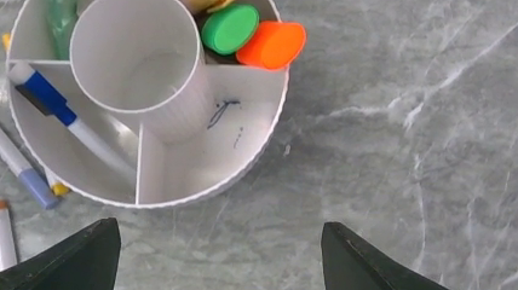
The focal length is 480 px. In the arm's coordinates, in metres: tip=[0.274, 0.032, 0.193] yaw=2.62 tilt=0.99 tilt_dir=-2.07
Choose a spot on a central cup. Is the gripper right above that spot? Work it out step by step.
Central cup: pixel (137, 51)
Where the gripper would land: (241, 229)
Error right in the image: about -0.062 m
Error up in the image: about 0.111 m
Image right, in the arm's axes = (cos(yaw), sin(yaw)) = (cos(2.62), sin(2.62)) = (-0.867, 0.498)
Image up, in the arm's axes = (-sin(yaw), cos(yaw)) = (-0.498, -0.867)
Move = error right * image right + error up * image up = -0.062 * (-0.867, 0.498) + 0.111 * (-0.498, -0.867) = (-0.002, -0.127) m
Goal = tip + move = (0.274, 0.032) + (-0.002, -0.127) = (0.272, -0.095) m
Distance to move = sqrt((-0.002)^2 + (-0.127)^2) = 0.127 m
Lined up (within 0.02 m)? 0.127 >= 0.02, so no
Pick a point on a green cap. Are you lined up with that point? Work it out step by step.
Green cap: pixel (229, 29)
Where the gripper would land: (241, 229)
Error right in the image: about 0.001 m
Error up in the image: about 0.091 m
Image right, in the arm's axes = (cos(yaw), sin(yaw)) = (cos(2.62), sin(2.62)) = (-0.867, 0.498)
Image up, in the arm's axes = (-sin(yaw), cos(yaw)) = (-0.498, -0.867)
Move = error right * image right + error up * image up = 0.001 * (-0.867, 0.498) + 0.091 * (-0.498, -0.867) = (-0.046, -0.078) m
Goal = tip + move = (0.274, 0.032) + (-0.046, -0.078) = (0.228, -0.046) m
Distance to move = sqrt((-0.046)^2 + (-0.078)^2) = 0.091 m
Lined up (within 0.02 m)? 0.091 >= 0.02, so no
